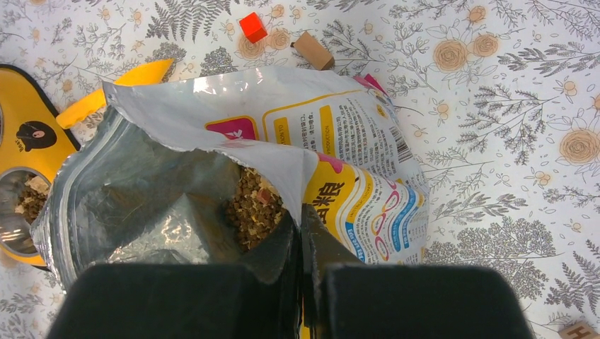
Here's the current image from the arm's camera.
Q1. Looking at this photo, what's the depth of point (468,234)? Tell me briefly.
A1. The camera is separated from point (468,234) by 38.1 cm.

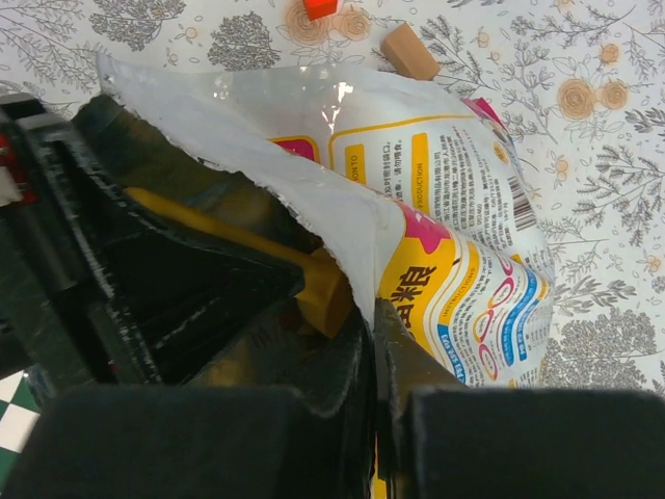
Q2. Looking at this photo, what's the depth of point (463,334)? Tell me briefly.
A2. The camera is separated from point (463,334) by 18.7 cm.

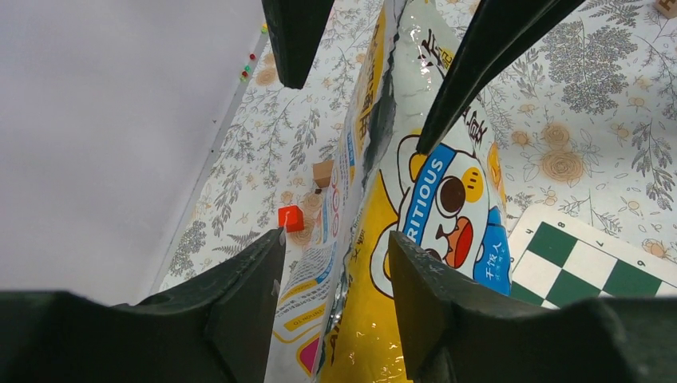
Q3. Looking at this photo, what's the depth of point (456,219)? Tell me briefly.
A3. The camera is separated from point (456,219) by 21.8 cm.

